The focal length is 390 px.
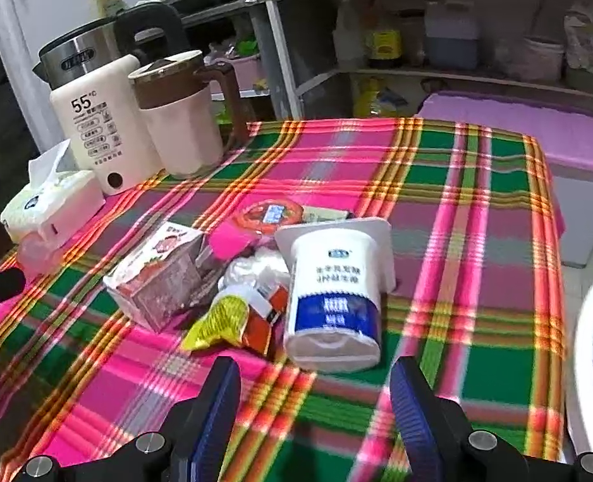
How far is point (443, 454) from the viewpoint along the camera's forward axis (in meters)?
0.07

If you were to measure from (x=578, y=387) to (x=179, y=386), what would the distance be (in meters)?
0.21

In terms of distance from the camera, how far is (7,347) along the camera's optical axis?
0.873 ft

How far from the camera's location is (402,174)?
33.9 cm

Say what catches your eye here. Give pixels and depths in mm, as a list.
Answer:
- squat white yogurt tub (334, 288): 178 mm
- round red lid (268, 216): 254 mm
- crinkly yellow wrapper (217, 323): 211 mm
- boxy pink carton (157, 282): 240 mm

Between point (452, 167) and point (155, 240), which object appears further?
point (452, 167)

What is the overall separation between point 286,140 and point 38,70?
1.131 feet

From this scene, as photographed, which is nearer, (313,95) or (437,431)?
(437,431)

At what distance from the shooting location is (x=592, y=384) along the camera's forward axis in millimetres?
139

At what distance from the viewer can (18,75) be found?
3.298 feet

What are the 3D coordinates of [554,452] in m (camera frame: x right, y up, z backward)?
(0.117, -0.093, -0.128)

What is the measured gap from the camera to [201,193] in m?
0.39

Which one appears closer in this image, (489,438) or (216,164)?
(489,438)

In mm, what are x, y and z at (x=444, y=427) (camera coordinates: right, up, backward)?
(34, -43, -78)

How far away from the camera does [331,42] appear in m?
1.15

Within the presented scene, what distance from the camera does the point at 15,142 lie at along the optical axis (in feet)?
7.30

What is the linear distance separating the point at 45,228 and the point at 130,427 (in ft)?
0.91

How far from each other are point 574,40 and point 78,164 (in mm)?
1093
